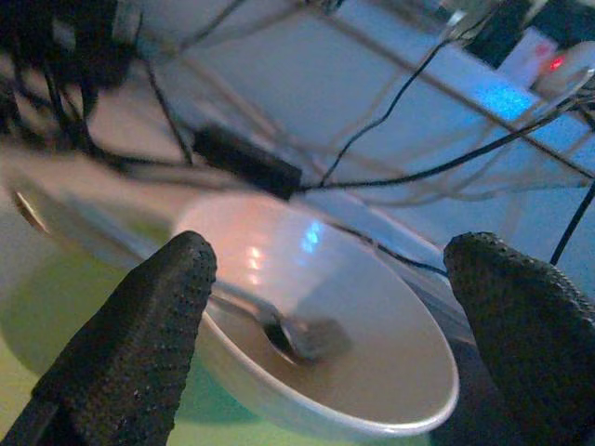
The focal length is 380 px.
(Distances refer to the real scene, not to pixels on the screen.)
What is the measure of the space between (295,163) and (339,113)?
81 mm

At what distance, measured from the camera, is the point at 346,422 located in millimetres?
120

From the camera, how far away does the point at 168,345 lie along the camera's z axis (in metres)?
0.070

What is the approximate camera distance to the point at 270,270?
9.13 inches

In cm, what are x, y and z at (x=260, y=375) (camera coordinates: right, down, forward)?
(-1.2, 4.8, 11.9)

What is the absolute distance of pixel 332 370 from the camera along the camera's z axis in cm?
21.8

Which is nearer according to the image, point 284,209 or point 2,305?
point 2,305

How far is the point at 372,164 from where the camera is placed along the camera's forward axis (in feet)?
1.449

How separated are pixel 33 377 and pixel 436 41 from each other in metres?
0.419

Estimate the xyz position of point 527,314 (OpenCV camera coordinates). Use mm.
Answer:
(42, 17, 69)

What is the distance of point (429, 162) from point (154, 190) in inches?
11.53

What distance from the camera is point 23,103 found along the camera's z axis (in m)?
0.309

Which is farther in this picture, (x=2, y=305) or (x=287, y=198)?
(x=287, y=198)

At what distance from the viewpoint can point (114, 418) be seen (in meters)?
0.056

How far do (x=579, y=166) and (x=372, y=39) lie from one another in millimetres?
254

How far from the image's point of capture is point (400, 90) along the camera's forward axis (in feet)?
1.327

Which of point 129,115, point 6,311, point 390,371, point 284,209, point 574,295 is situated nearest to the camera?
point 574,295

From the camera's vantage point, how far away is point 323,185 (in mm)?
445

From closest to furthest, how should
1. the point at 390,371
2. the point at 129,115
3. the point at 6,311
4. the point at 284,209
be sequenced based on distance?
the point at 6,311, the point at 390,371, the point at 284,209, the point at 129,115

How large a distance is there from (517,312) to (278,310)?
6.73 inches

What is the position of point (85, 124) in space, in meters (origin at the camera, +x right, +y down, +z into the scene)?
(-0.180, -0.085, 0.315)

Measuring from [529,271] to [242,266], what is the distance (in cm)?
16.2

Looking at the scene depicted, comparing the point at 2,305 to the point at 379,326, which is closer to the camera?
the point at 2,305
